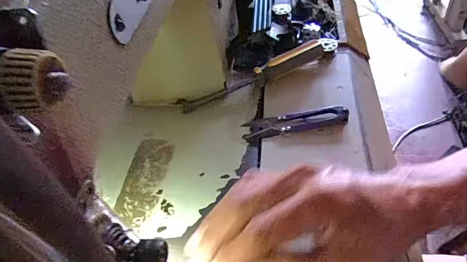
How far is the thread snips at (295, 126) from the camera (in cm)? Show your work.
Opposite edges: (243, 135), (348, 115)
Actual size parallel to the image plane ≈ 10.4 cm
Size in the image = √((348 − 243)² + (135 − 115)²) = 107 px
Focal length ≈ 360 px
Distance from the camera = focal length × actual size ÷ size in the image = 360 × 10.4 ÷ 107 = 35.0 cm
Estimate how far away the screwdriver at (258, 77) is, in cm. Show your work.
Opposite edges: (181, 111), (322, 45)
Actual size parallel to the image plane ≈ 17.0 cm
Size in the image = √((322 − 181)² + (111 − 45)²) = 156 px
Distance from the camera = focal length × actual size ÷ size in the image = 360 × 17.0 ÷ 156 = 39.2 cm
